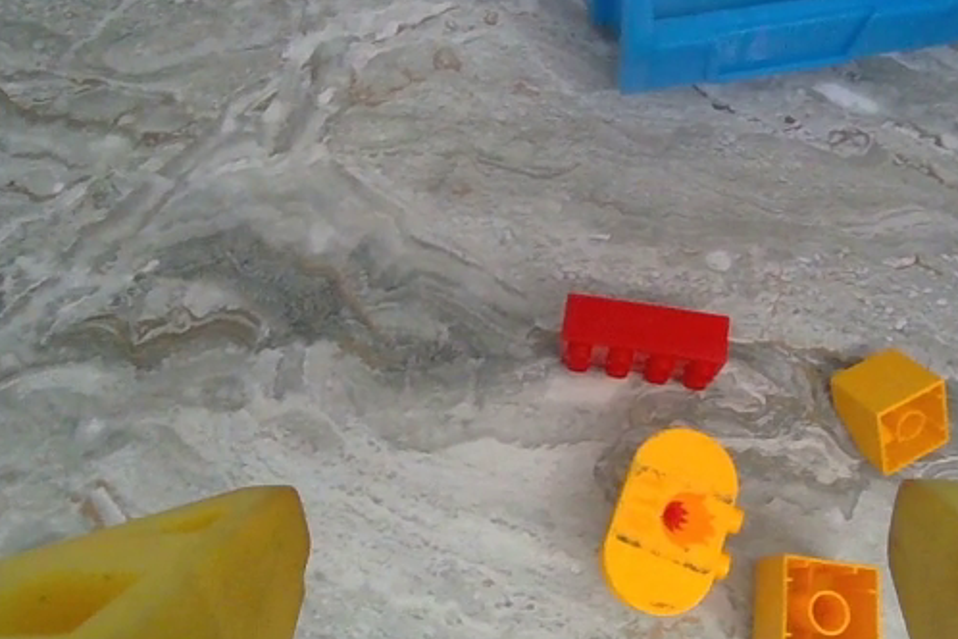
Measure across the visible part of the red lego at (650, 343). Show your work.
Physical size: about 6.3 cm
Opposite edges: (562, 330), (725, 355)
Apparent size = sqrt((725 - 562)^2 + (355 - 330)^2) = 165 px
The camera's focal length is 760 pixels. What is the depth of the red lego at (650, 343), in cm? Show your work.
Distance = focal length * physical size / apparent size = 760 * 6.3 / 165 = 29.0 cm
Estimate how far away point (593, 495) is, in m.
0.293
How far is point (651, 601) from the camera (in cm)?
25.0
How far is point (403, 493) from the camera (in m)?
0.291
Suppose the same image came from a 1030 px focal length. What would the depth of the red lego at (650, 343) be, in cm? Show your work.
Distance = focal length * physical size / apparent size = 1030 * 6.3 / 165 = 39.3 cm
